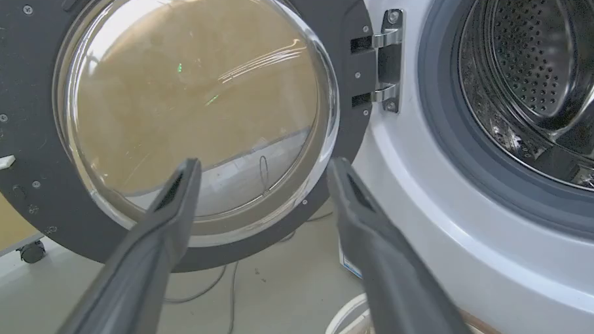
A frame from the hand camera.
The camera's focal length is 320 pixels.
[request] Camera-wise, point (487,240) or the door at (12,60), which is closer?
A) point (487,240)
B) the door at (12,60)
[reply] B
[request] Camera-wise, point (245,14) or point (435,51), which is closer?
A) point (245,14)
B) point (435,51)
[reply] A
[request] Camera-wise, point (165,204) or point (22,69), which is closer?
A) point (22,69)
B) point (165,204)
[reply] B
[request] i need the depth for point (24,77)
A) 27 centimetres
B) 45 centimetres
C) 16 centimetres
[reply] A
